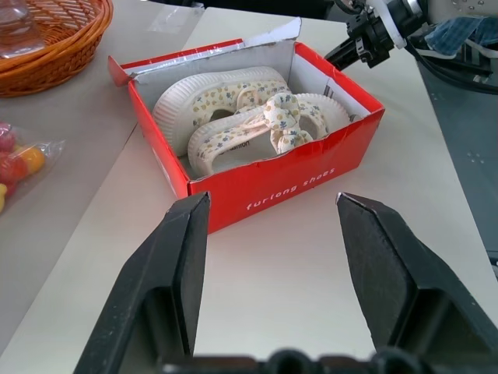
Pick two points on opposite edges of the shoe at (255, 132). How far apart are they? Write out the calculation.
Physical size ≈ 15.7 cm
Edges: (189, 159), (336, 101)
Size in pixels = √((336 − 189)² + (159 − 101)²) = 158 px
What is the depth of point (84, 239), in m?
0.27
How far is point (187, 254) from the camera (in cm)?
6.7
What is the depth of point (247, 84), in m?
0.32
